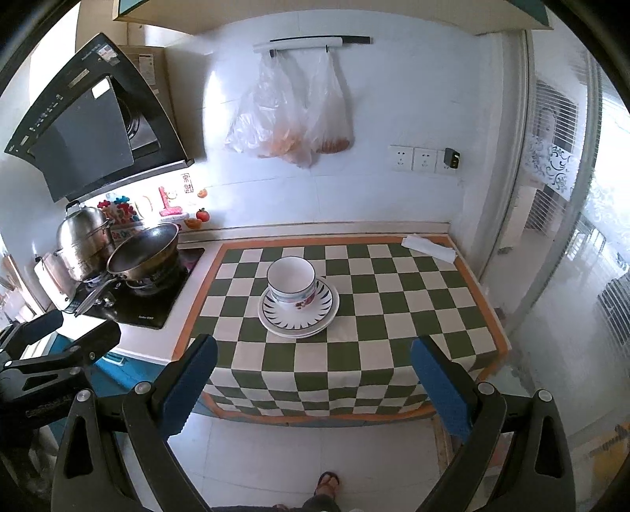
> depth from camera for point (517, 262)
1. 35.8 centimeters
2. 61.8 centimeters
2
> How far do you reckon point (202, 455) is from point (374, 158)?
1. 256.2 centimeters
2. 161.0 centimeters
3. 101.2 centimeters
2
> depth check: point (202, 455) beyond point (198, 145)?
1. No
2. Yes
2
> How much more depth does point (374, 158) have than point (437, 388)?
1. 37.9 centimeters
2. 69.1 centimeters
2
